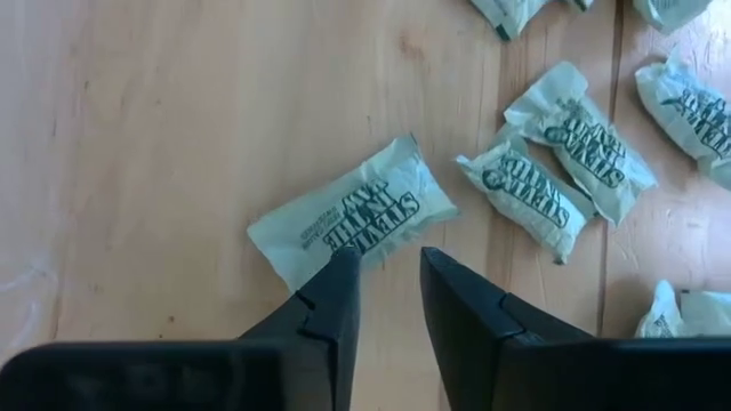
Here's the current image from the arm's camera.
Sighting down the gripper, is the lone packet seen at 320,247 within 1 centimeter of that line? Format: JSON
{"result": false}
